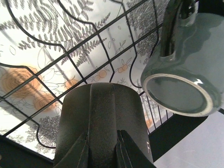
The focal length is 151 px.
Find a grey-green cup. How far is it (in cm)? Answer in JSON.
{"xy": [194, 66], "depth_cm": 13.2}
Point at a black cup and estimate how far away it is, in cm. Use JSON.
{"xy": [100, 112], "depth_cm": 8.6}
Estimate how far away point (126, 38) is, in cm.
19.6
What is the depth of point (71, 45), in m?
0.17
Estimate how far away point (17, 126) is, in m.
0.19
